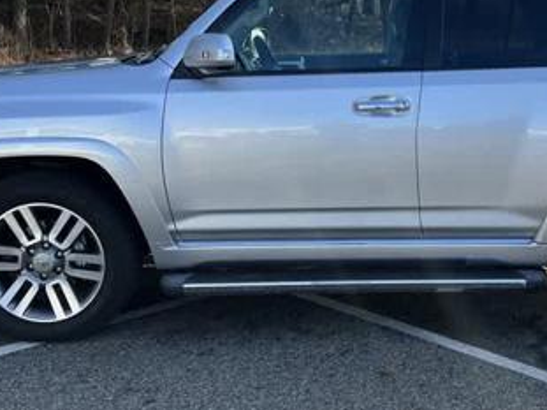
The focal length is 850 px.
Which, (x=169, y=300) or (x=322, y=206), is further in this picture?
(x=169, y=300)

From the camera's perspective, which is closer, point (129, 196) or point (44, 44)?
point (129, 196)

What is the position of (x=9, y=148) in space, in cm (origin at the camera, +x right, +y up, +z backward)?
(-124, 27, -417)

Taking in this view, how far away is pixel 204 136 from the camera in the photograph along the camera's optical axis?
405 centimetres

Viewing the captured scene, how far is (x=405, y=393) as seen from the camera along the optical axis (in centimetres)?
372

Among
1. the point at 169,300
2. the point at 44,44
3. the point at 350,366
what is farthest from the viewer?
the point at 44,44

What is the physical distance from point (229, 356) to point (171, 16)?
24.8m

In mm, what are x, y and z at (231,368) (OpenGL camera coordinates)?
(-191, -763, -4071)

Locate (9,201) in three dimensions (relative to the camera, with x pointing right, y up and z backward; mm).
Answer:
(-1264, 23, -4270)

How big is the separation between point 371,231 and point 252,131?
0.75 meters

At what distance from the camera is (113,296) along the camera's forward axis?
4303 mm

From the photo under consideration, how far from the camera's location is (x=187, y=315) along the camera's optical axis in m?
4.77

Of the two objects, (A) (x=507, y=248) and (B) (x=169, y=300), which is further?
(B) (x=169, y=300)

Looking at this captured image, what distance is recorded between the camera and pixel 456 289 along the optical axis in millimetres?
3928

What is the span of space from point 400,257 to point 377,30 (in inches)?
44.2

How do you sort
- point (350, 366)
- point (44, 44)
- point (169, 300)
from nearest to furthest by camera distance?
point (350, 366) → point (169, 300) → point (44, 44)

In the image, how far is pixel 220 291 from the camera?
13.3ft

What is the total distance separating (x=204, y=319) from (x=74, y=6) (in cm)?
2328

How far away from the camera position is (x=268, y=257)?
4.17 m

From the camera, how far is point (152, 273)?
17.9 feet

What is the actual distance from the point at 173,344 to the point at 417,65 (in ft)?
6.05

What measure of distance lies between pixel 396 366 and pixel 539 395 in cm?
67

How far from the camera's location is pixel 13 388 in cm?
394
